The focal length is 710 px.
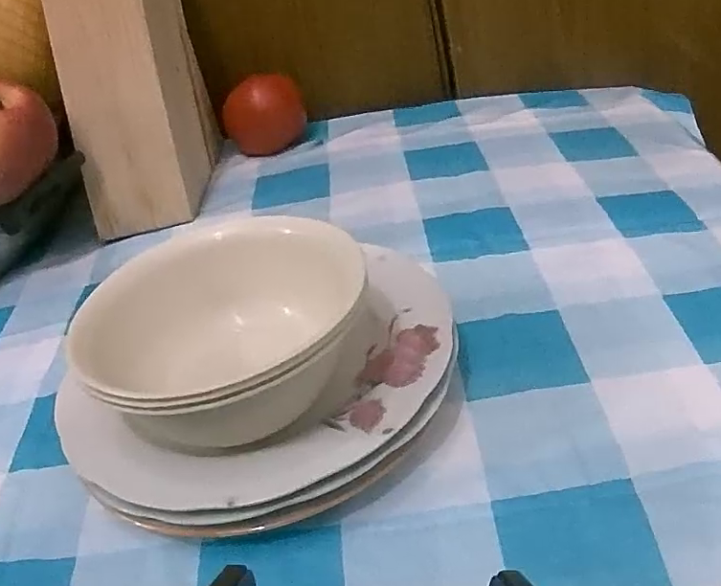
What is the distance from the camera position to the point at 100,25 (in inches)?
17.55

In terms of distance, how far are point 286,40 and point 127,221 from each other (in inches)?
8.73

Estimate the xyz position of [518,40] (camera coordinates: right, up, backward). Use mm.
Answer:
(136, 227, -599)

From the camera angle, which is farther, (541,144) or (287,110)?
(287,110)

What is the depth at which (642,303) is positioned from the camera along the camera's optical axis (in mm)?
339

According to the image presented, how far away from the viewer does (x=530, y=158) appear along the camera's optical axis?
0.500 metres

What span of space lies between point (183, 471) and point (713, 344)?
24.1 centimetres

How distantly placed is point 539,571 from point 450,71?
492mm

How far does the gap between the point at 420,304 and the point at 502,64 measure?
379 millimetres

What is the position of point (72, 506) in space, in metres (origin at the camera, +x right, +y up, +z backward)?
(-0.129, -0.090, -0.289)

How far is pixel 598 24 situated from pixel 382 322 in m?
0.431

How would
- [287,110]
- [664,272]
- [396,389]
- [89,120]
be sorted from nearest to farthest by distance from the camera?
[396,389], [664,272], [89,120], [287,110]

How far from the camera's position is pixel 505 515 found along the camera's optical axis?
247mm

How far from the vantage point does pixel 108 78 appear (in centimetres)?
45.9

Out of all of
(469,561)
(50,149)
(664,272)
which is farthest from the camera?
(50,149)

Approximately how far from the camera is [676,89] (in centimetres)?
62.1

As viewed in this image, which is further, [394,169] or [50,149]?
[394,169]

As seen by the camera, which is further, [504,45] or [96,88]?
[504,45]

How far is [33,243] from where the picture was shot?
0.533 meters

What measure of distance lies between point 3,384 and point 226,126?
0.335 metres

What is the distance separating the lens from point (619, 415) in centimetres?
27.9

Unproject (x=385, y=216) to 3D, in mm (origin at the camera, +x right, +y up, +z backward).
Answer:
(16, 49, -455)

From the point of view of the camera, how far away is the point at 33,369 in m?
0.387
